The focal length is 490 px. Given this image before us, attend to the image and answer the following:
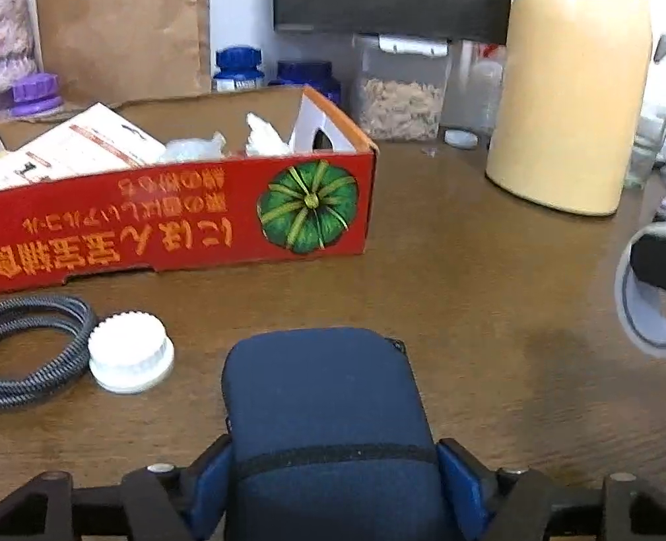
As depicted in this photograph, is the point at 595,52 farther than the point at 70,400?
Yes

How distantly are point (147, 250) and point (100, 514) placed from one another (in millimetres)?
216

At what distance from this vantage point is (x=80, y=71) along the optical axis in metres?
0.496

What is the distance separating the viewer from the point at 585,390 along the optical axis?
219mm

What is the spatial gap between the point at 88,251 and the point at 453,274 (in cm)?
22.6

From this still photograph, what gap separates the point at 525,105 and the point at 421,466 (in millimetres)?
373

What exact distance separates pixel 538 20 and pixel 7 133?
512mm

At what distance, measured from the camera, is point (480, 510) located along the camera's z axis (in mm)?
94

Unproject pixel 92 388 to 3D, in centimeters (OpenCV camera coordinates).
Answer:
(-11.2, 5.2, 20.5)

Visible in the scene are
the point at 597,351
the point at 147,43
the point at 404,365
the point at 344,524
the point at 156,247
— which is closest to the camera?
the point at 344,524

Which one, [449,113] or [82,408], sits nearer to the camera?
[82,408]

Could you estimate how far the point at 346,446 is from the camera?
0.127 metres

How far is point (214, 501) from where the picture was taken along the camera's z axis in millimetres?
109

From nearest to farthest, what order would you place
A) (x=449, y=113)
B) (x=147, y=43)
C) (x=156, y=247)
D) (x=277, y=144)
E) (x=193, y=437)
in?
(x=193, y=437)
(x=156, y=247)
(x=277, y=144)
(x=147, y=43)
(x=449, y=113)

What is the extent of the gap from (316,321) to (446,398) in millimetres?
81

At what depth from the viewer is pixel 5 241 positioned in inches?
9.83

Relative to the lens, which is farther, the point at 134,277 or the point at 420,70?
the point at 420,70

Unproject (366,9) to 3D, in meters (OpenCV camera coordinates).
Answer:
(0.034, -0.279, 0.471)

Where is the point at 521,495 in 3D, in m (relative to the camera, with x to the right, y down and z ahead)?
(0.037, 0.043, 0.083)

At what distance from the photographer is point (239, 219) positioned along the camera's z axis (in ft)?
0.933

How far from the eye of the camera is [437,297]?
0.934 feet

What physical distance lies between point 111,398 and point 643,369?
277 mm

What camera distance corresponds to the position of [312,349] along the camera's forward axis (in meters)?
0.164
